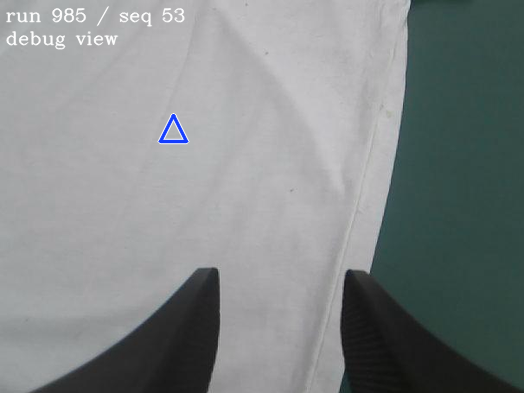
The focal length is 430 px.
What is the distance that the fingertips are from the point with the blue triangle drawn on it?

About 0.231 m

